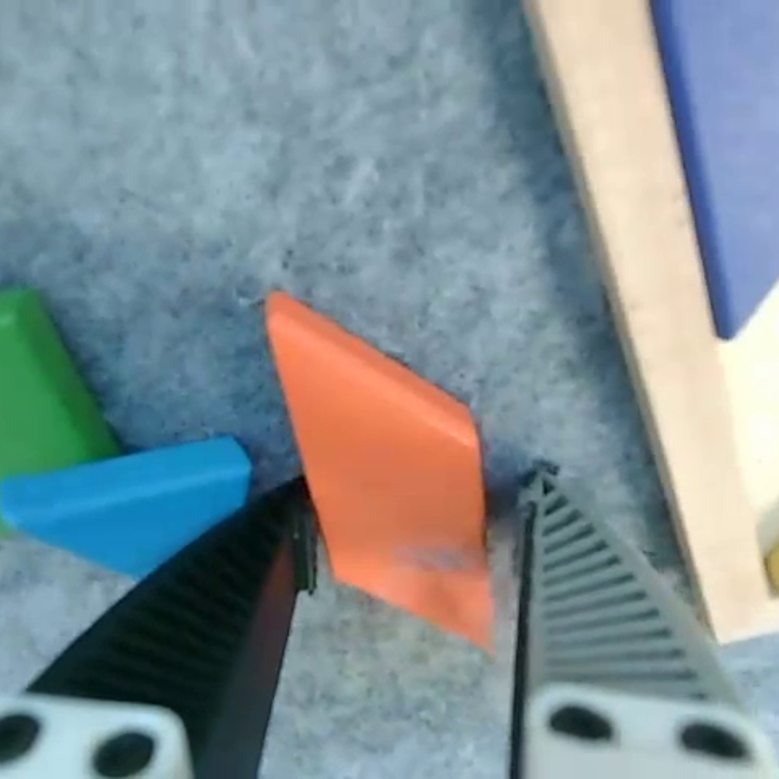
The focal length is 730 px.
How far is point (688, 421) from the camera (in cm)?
10.1
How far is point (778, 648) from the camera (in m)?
0.139
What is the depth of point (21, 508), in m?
0.098
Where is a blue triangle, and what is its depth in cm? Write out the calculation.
Location: (129, 512)
Opposite edges: (33, 535), (246, 494)
Size in the image = √((246 − 33)² + (535 − 494)²) = 217 px
True size ≈ 3.0 cm
Depth = focal length × true size ÷ size in the image = 730 × 3.0 ÷ 217 = 10.1 cm
